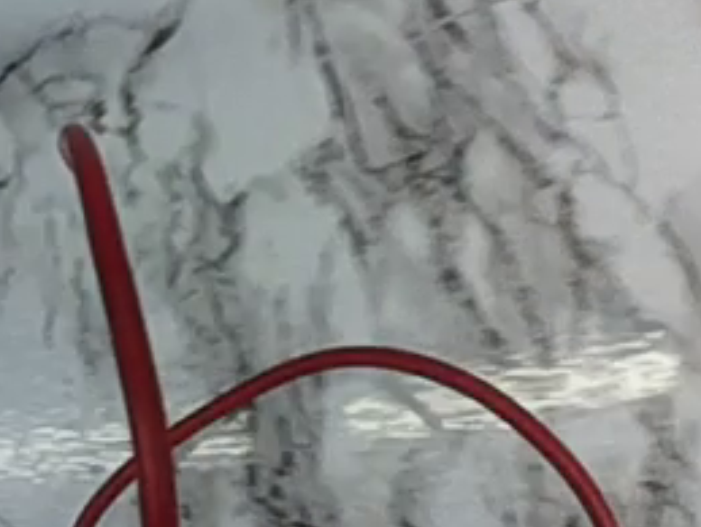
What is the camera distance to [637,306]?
183mm

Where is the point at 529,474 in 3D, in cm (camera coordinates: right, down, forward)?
(3.5, 4.0, 17.6)

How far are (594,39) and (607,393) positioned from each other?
0.238ft

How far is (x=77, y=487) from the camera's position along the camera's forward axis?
17.1 centimetres

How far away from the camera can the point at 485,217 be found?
0.602 feet

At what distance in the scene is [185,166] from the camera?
18.2 cm

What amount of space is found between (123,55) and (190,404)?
2.85 inches

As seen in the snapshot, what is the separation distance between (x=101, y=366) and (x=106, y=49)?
0.065 m

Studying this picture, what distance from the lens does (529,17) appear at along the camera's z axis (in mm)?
191

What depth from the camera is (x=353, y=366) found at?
178 millimetres

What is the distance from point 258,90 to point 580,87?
2.63 inches

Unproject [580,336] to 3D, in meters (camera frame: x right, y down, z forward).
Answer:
(0.046, 0.014, 0.181)

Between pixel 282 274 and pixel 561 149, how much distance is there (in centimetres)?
6.2

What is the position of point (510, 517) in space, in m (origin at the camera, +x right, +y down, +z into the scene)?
(0.032, 0.048, 0.175)

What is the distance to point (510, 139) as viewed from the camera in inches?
7.33

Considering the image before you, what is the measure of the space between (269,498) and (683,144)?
0.110m

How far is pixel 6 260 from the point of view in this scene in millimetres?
177

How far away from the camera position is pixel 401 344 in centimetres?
17.9
